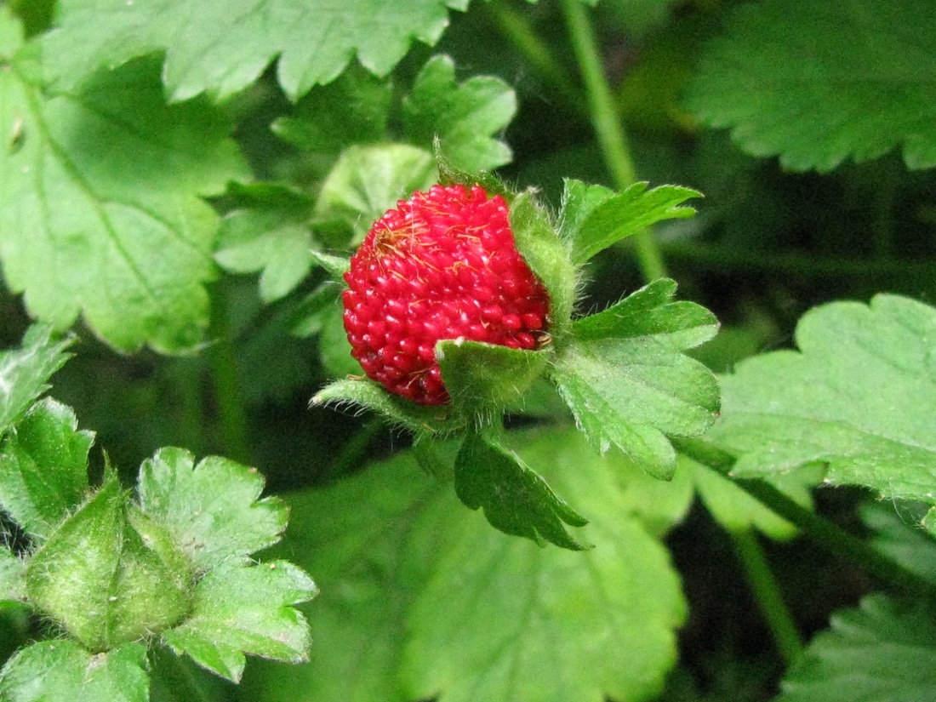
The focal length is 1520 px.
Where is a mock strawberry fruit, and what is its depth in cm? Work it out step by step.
Position in the image: (438, 288)
Opposite edges: (362, 365), (507, 219)
Apparent span = sqrt((507 - 362)^2 + (365 - 219)^2) = 206 px
Physical span: about 1.1 cm
Distance = focal length * physical span / apparent span = 1520 * 1.1 / 206 = 8.1 cm
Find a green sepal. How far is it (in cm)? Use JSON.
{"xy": [640, 376], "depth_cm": 7.7}
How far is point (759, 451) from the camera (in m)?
0.084
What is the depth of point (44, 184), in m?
0.104
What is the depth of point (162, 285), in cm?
10.2
